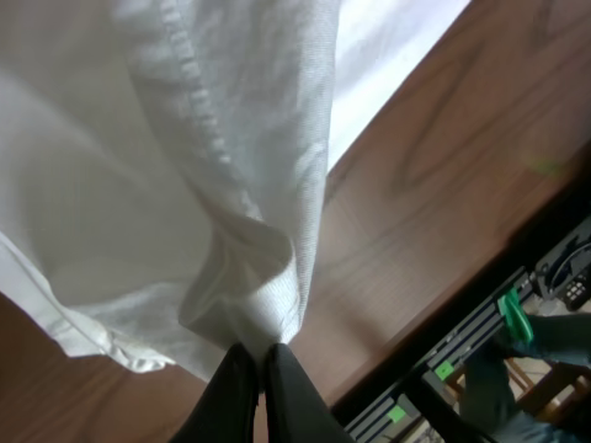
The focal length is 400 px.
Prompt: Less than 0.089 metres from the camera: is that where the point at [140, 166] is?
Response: Nope.

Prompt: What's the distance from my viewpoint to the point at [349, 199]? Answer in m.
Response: 0.279 metres.

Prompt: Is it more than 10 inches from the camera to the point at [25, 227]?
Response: Nope.

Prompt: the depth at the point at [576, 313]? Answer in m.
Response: 0.456 metres.

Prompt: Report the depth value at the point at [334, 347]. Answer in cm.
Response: 34.3 centimetres.

